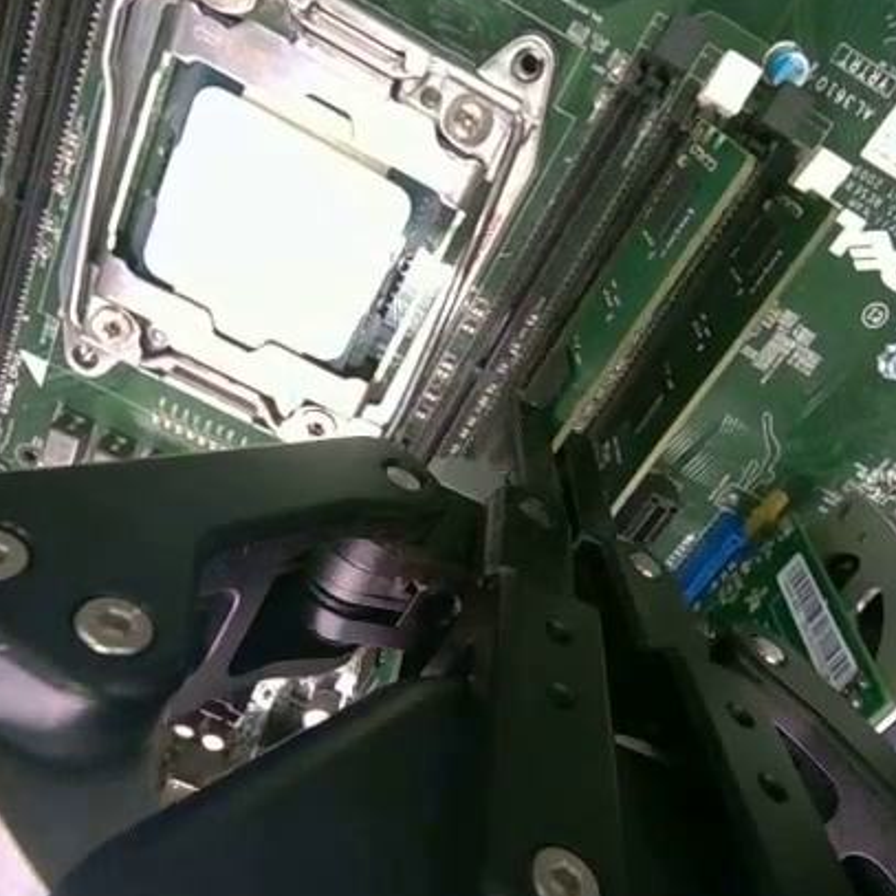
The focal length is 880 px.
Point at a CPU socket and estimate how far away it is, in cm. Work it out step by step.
Location: (315, 188)
Edges: (127, 157), (489, 259)
Span in the image = sqrt((489 - 127)^2 + (259 - 157)^2) = 376 px
True span ≈ 7.0 cm
Distance from the camera = focal length * true span / span in the image = 880 * 7.0 / 376 = 16.4 cm
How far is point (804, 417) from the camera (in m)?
0.18
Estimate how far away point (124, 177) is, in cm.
16.3
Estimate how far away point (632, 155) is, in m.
0.16
